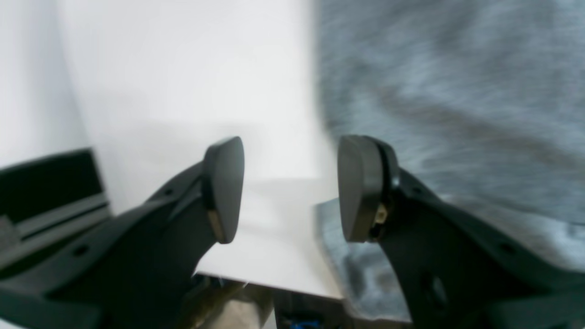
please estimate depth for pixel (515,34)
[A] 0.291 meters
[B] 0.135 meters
B

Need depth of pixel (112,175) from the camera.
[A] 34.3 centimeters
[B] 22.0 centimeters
A

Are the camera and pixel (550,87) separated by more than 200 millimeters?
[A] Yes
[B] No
B

